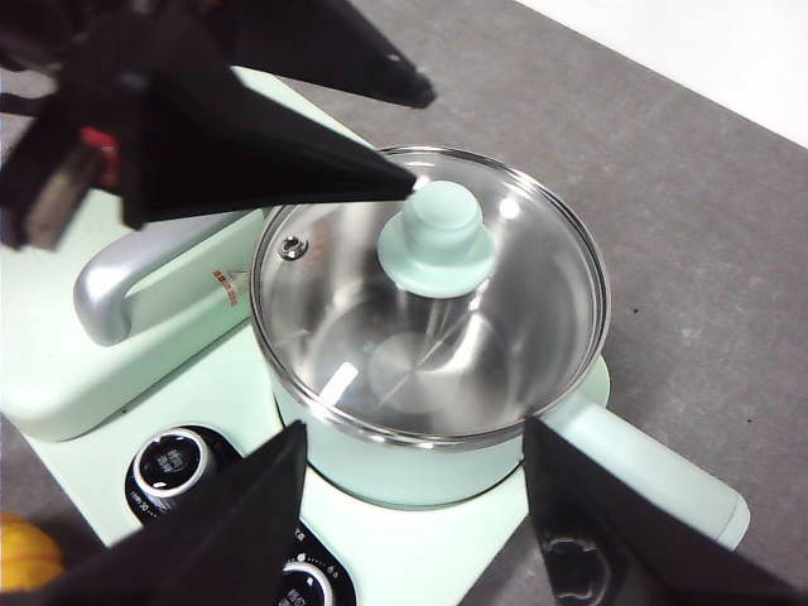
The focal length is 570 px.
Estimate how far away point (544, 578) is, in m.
0.32
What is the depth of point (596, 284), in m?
0.25
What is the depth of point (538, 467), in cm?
10.7
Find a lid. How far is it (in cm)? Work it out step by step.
Location: (431, 297)
Edge pixels: (284, 382), (581, 222)
Apparent size = sqrt((581 - 284)**2 + (382 - 222)**2) = 337 px
True size ~ 15.4 cm
Depth = focal length * true size / apparent size = 570 * 15.4 / 337 = 26.0 cm
